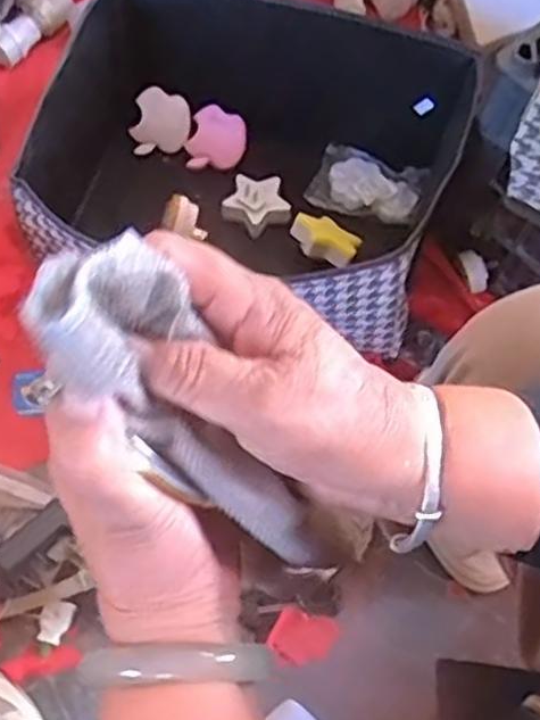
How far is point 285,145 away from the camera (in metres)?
1.061

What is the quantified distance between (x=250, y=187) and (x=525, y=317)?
594 mm

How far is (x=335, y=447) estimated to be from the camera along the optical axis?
0.270m

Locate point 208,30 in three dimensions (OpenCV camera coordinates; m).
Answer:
(-0.070, -0.374, 0.940)

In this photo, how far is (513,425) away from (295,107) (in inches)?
31.16

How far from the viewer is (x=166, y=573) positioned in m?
0.278

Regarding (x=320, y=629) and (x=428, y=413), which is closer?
(x=428, y=413)

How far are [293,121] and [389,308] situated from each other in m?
0.356

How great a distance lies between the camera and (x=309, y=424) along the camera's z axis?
0.264 meters

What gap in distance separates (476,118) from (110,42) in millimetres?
424

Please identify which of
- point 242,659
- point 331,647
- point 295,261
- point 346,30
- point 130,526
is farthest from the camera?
point 295,261

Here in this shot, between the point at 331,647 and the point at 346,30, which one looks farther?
the point at 346,30

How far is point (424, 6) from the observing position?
1.186m

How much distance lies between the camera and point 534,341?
394 millimetres

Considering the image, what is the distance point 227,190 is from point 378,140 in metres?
0.197

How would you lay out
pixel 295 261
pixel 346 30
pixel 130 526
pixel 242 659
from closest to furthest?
pixel 130 526, pixel 242 659, pixel 346 30, pixel 295 261

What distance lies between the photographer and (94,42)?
920mm

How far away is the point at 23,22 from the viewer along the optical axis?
1.059 m

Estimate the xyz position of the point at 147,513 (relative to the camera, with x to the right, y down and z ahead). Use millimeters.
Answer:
(-41, 52, 268)

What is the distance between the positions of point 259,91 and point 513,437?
79.8 centimetres

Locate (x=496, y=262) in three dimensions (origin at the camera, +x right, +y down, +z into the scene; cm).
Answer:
(26.0, -11.2, 94.4)

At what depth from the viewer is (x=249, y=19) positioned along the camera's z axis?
3.024 ft

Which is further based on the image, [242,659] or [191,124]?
[191,124]
